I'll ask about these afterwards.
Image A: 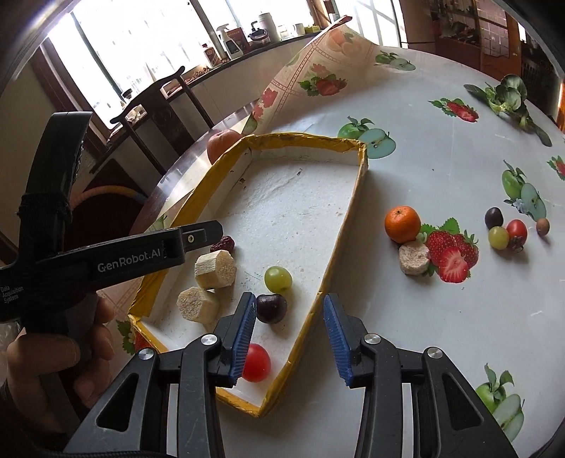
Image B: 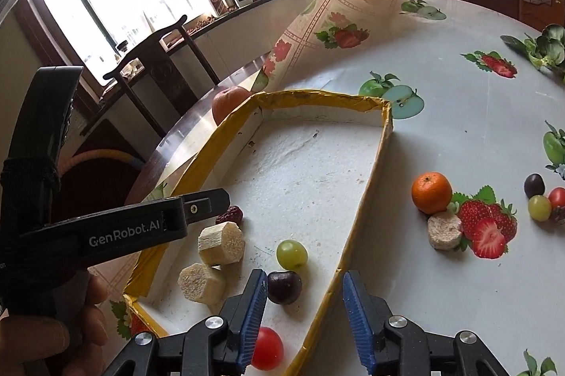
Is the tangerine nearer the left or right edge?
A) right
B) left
A)
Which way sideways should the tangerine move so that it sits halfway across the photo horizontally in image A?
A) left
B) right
A)
